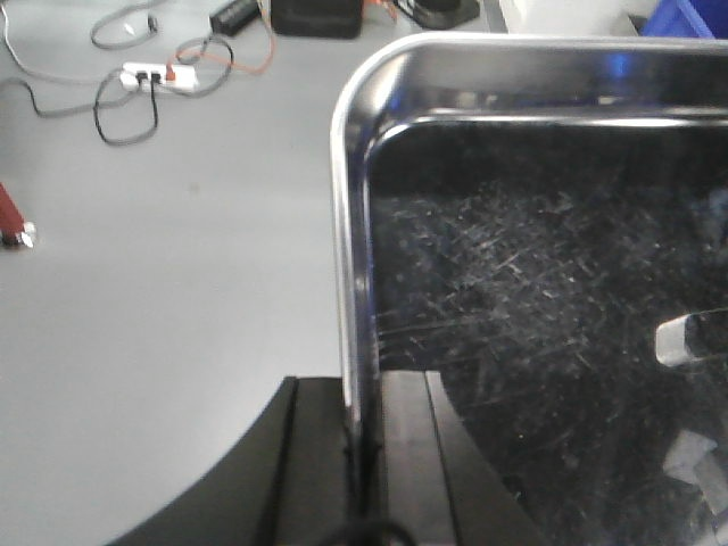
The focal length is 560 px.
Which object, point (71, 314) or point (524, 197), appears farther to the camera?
point (71, 314)

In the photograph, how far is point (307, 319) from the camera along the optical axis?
1395 mm

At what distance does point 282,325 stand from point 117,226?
1.621ft

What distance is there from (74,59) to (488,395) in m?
2.109

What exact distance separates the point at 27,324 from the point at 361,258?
129.1cm

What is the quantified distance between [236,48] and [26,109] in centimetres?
75.0

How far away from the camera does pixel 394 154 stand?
0.623 feet

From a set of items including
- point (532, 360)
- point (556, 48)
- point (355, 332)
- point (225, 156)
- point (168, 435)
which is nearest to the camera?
point (355, 332)

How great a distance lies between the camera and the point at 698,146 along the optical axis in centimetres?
23.7

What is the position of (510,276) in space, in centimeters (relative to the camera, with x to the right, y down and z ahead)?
(4.7, 0.9, 16.9)

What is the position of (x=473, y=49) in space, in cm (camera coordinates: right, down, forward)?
(4.5, -7.3, 20.8)

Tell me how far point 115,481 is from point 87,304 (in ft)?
1.273

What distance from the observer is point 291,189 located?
1593 millimetres

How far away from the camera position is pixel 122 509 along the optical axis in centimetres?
105.5

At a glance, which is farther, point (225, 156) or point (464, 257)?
point (225, 156)

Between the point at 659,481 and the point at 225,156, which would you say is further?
the point at 225,156

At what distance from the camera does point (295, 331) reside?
1.338 m

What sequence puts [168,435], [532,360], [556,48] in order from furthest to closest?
1. [168,435]
2. [556,48]
3. [532,360]

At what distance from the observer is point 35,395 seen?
44.46 inches

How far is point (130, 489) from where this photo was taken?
3.515 ft

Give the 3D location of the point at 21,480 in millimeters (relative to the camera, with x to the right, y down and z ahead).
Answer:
(-620, 438, 1062)

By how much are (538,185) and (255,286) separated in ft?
3.838

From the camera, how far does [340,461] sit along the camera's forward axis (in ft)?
0.309
